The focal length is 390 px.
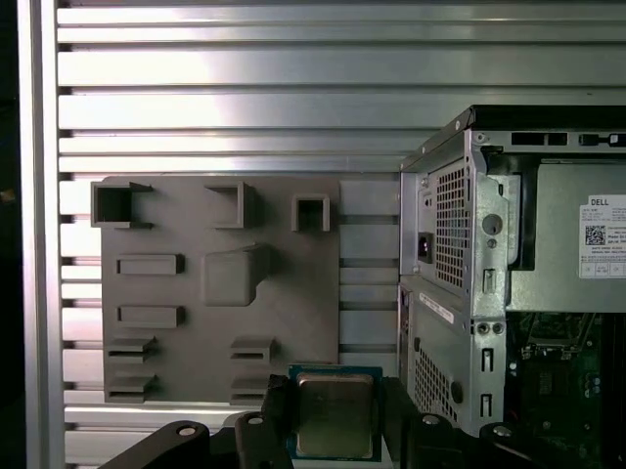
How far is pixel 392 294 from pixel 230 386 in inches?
6.56

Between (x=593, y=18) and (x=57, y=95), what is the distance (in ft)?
1.630

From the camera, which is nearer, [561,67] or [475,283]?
[475,283]

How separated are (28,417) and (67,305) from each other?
0.377ft

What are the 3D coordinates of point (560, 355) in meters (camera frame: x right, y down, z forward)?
(0.218, 0.102, 0.337)

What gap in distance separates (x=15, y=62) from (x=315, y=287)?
1.352 meters

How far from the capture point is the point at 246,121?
0.355 meters

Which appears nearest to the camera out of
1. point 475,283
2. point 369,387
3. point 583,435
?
point 369,387

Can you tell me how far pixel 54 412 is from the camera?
367 millimetres

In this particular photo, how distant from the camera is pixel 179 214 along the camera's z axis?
0.352m

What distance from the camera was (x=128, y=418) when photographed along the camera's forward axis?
1.193 feet

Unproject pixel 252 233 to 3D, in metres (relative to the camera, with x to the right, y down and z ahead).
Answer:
(-0.055, -0.006, 0.351)

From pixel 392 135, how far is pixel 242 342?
232mm

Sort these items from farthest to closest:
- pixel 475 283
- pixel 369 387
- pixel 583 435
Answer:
pixel 583 435, pixel 475 283, pixel 369 387

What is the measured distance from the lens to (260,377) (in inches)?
13.91

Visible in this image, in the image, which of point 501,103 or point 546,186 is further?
point 501,103

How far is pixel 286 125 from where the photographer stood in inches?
13.94

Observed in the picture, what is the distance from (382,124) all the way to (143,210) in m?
0.233

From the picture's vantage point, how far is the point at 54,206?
36.0cm

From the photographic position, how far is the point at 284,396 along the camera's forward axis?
5.31 inches

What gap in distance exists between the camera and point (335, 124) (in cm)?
35.3

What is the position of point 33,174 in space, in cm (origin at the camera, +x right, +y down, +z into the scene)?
(-26.2, -6.1, 35.8)

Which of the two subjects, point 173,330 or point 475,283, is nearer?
point 475,283
